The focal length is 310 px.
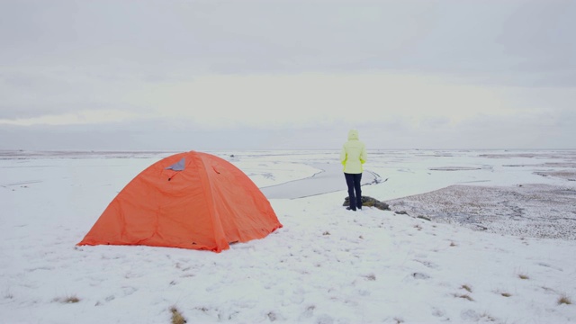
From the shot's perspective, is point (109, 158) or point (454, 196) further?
point (109, 158)

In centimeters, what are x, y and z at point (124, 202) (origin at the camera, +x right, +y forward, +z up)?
(-365, 698, -92)

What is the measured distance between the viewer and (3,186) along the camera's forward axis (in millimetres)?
17094

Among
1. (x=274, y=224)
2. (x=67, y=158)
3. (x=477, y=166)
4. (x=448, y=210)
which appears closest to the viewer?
(x=274, y=224)

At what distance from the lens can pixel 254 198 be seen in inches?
315

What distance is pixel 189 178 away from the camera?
275 inches

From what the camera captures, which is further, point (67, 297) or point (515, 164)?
point (515, 164)

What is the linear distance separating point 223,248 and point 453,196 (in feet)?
41.9

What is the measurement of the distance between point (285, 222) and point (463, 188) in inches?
532

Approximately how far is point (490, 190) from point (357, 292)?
16.1 m

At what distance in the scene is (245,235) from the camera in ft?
22.7

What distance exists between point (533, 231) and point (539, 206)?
4.80 meters

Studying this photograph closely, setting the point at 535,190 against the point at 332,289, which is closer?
the point at 332,289

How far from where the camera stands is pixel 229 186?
754cm

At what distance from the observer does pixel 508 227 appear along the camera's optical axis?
9.21 m

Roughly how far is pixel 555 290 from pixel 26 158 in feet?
213

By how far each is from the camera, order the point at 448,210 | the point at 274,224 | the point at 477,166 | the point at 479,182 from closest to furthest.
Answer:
the point at 274,224
the point at 448,210
the point at 479,182
the point at 477,166

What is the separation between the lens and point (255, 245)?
21.8 ft

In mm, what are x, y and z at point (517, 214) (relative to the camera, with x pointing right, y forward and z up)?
(8058, 10938, -1845)

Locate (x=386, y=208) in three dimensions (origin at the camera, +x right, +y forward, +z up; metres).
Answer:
(3.45, 10.93, -1.62)

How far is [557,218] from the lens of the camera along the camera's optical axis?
10.3 metres

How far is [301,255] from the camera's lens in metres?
6.12

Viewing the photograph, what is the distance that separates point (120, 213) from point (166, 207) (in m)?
1.09
